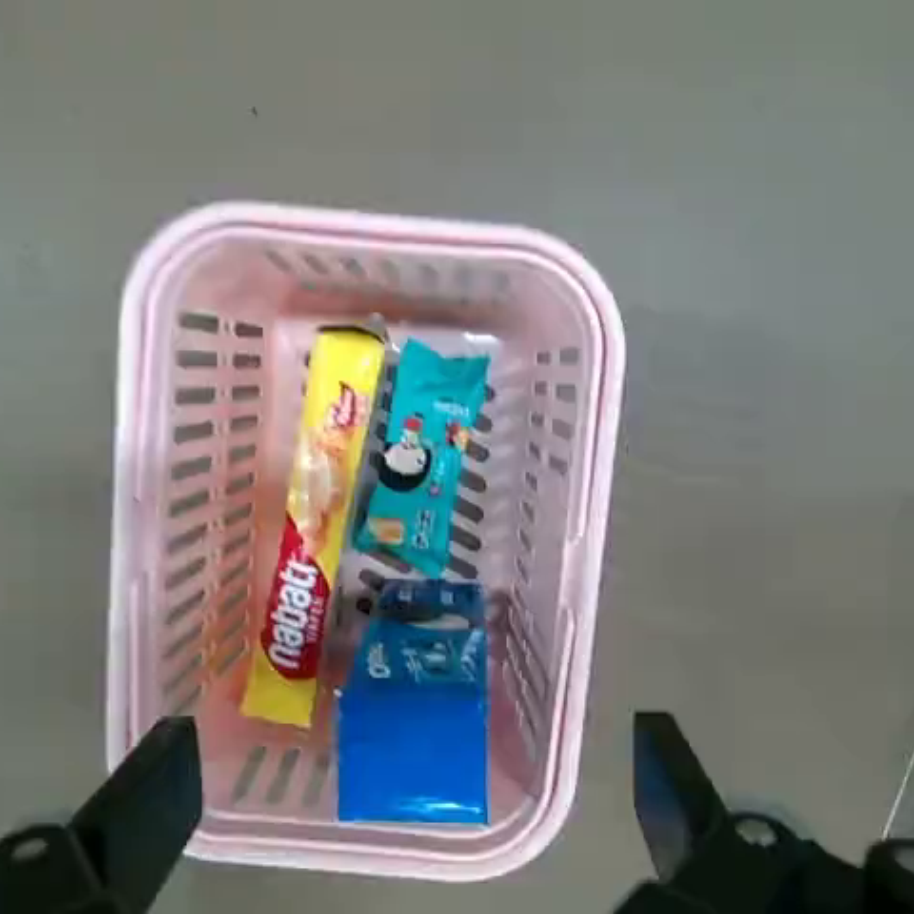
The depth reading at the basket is 0.305 m.
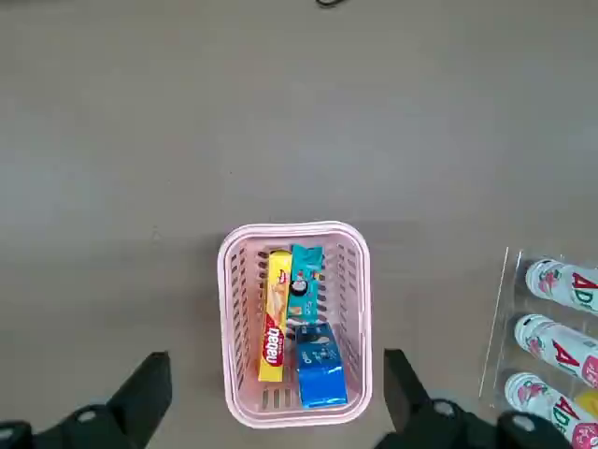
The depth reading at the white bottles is 0.537 m.
